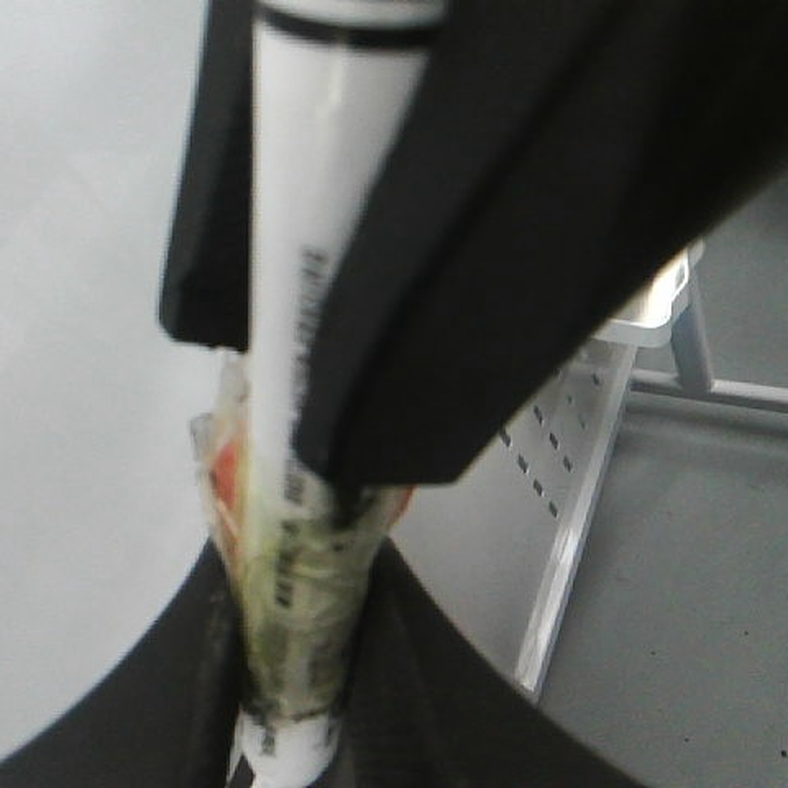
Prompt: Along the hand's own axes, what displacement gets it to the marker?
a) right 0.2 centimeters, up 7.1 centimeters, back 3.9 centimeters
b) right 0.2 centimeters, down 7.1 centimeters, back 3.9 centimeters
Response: a) right 0.2 centimeters, up 7.1 centimeters, back 3.9 centimeters

